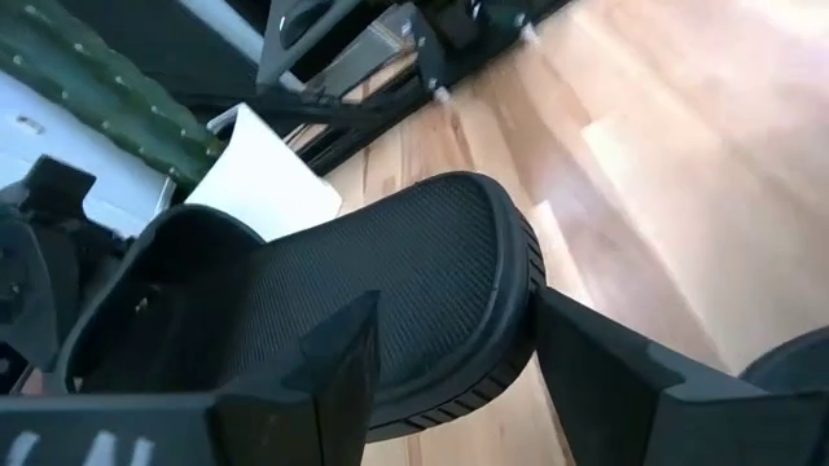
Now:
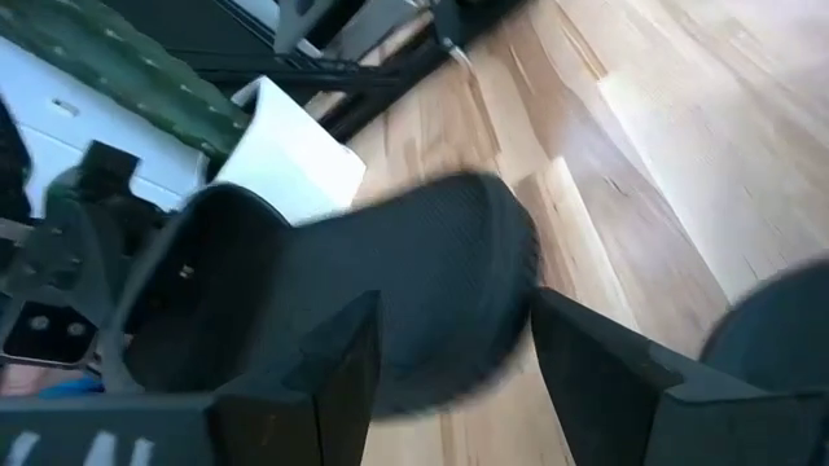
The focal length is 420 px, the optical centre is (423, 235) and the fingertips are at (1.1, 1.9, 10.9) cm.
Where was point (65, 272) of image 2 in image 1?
[3, 301]
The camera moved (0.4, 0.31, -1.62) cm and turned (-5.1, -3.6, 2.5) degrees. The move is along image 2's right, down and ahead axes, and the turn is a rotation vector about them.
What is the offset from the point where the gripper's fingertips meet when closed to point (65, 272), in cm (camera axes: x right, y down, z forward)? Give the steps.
Same point in image 1: (3, 301)
Lens distortion: too large to triangulate
Estimated depth ≈ 17.9 cm
Right of the camera ≈ -15.5 cm
Down from the camera ≈ 1.6 cm
From the fingertips = (right, down, depth) − fingertips = (-15.5, 1.6, 17.9) − (1.1, 1.9, 10.9) = (-16.6, -0.3, 7.0) cm
Between the fingers? no
